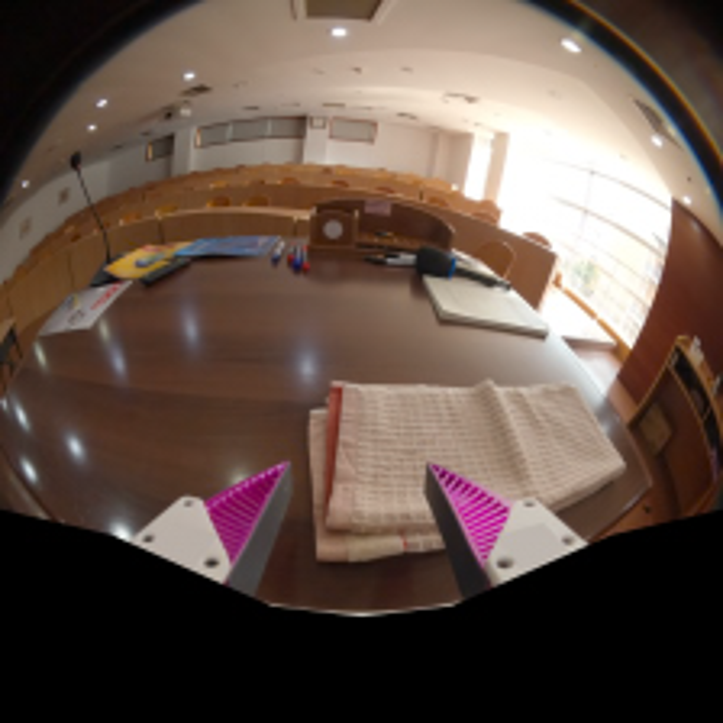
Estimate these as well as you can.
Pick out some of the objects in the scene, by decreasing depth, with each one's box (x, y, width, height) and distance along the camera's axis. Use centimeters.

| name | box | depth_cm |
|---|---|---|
| wooden chair | [471, 242, 45, 36] | 190.1 |
| blue booklet | [174, 236, 107, 22] | 70.4 |
| wooden desk clock | [310, 197, 145, 58] | 67.8 |
| black microphone | [416, 245, 94, 45] | 61.2 |
| yellow booklet | [103, 242, 87, 39] | 58.4 |
| black remote control | [142, 258, 48, 26] | 53.4 |
| white notebook | [423, 274, 126, 65] | 53.3 |
| beige folded towel | [326, 381, 300, 155] | 25.8 |
| beige folded towel | [310, 410, 132, 152] | 16.2 |

